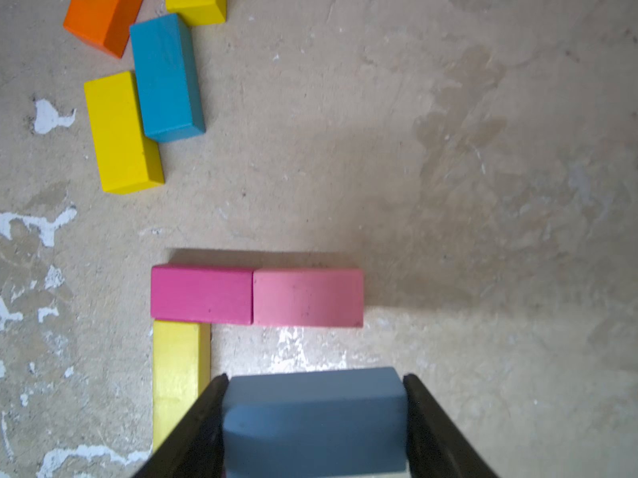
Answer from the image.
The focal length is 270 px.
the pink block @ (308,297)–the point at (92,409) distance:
16.5 cm
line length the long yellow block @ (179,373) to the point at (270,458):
9.9 cm
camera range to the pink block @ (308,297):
14.5 cm
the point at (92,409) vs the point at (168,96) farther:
the point at (92,409)
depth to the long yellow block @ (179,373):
15.3 cm
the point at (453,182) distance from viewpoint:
15.3 cm
